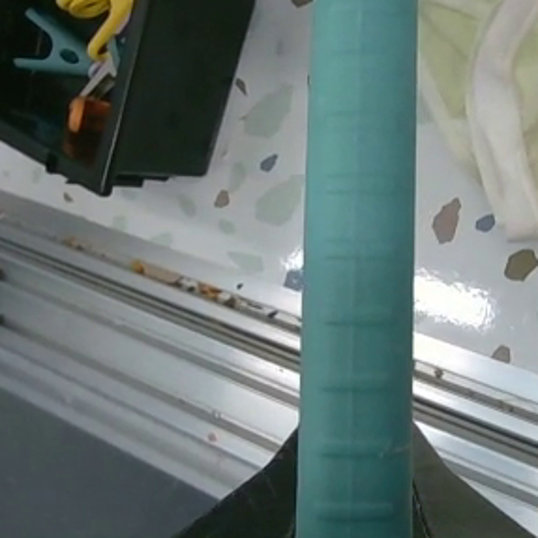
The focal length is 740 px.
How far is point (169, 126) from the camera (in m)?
0.35
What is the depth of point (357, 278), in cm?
6.8
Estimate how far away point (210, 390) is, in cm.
41.1
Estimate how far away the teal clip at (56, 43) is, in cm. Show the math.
Actual size: about 2.6 cm
Opposite edges: (50, 73), (61, 25)
Size in pixels = sqrt((61 - 50)^2 + (73 - 25)^2) = 49 px
Depth = focal length * actual size / size in pixels = 740 * 2.6 / 49 = 39.3 cm
